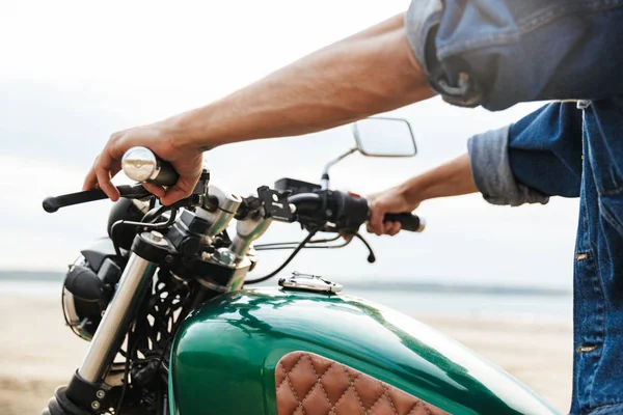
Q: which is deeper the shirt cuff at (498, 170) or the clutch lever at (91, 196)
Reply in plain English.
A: Of the shirt cuff at (498, 170) and the clutch lever at (91, 196), the more distant from the viewpoint is the shirt cuff.
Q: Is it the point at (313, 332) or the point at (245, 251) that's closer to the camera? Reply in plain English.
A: In the depth comparison of the point at (313, 332) and the point at (245, 251), the closer one is the point at (313, 332).
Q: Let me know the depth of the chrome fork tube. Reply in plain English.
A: The camera is separated from the chrome fork tube by 5.3 feet.
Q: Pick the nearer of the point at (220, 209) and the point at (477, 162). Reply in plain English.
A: Of the two, the point at (220, 209) and the point at (477, 162), the one nearest the camera is the point at (220, 209).
